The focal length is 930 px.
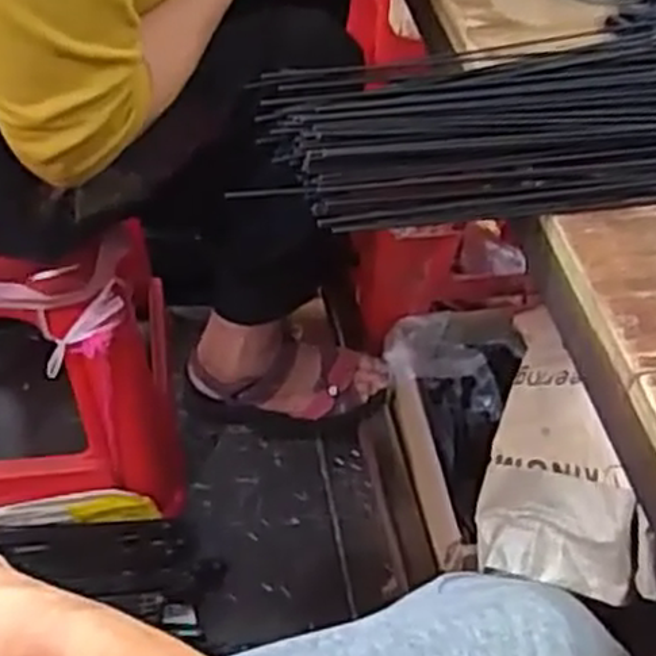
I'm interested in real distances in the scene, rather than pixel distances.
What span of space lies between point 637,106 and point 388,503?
0.65m

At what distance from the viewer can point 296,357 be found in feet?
3.43

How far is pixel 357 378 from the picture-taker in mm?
1093

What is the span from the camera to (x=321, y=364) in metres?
1.06

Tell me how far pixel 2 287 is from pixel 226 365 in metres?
0.27

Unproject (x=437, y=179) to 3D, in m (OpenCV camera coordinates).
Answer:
(0.062, -0.085, 0.527)

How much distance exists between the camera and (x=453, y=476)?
1061mm

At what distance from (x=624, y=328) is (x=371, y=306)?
62.0 cm

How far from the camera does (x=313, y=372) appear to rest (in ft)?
3.47

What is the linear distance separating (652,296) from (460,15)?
0.27 metres

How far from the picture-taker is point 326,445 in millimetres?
1262

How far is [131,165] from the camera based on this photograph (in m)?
0.73

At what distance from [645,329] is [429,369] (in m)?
0.62

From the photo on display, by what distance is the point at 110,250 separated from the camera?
891 mm

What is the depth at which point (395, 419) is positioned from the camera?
111.0 cm

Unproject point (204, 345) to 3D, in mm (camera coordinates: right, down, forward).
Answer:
(-135, 18, 1019)

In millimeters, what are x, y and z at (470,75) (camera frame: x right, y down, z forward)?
(88, -157, 570)
